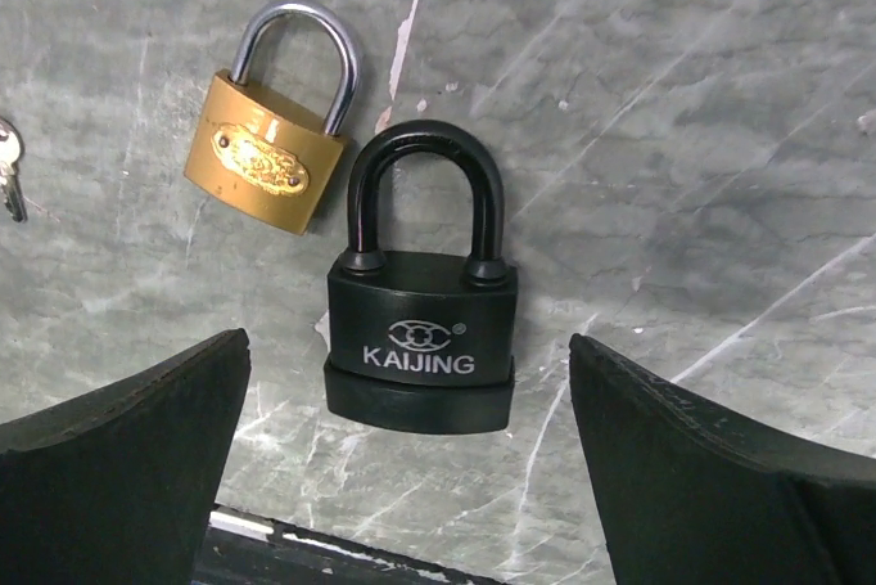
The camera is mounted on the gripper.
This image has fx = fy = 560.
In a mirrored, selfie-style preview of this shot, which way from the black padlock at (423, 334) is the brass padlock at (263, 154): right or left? Right
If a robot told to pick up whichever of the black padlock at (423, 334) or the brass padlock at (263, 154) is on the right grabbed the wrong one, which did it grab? The brass padlock
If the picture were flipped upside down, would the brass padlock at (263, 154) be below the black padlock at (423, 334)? Yes
